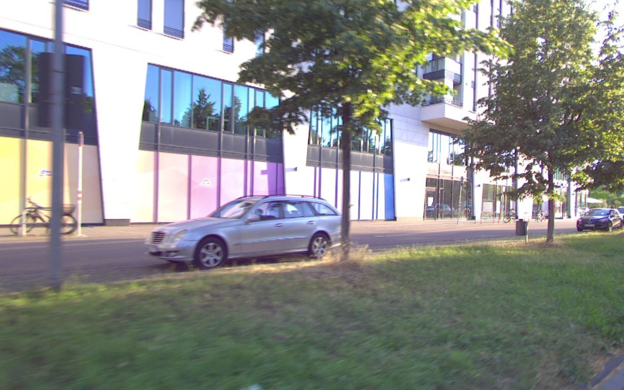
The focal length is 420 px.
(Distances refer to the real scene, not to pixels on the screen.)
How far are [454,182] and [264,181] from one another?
18.9m

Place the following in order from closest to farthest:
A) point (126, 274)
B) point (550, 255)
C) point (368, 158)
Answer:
point (126, 274), point (550, 255), point (368, 158)

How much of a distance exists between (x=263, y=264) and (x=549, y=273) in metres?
5.68

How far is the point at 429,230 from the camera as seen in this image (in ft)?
69.9

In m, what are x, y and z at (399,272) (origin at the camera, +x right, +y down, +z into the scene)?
(1.56, 1.33, 7.57)

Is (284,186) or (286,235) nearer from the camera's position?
(286,235)

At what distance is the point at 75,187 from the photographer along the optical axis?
54.8 feet

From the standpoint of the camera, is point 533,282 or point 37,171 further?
point 37,171

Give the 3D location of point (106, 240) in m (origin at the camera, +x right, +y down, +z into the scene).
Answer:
(-6.26, 1.32, 12.77)

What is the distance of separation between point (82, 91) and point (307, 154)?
62.5 feet

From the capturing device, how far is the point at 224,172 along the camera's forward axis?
21051mm

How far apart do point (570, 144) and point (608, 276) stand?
5.92 metres

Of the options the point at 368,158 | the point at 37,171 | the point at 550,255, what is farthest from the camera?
the point at 368,158

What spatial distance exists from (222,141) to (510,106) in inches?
507

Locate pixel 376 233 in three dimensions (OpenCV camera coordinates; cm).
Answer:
(283, 162, 1856)

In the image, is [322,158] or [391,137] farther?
[391,137]

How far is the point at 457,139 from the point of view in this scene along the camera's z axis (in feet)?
51.5

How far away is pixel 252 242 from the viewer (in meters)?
8.68

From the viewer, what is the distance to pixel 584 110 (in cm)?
1360

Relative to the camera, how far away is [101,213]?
56.8 feet

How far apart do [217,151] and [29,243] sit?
1035 cm

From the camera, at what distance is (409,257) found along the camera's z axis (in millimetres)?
9281

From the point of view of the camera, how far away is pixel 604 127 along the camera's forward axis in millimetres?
12546
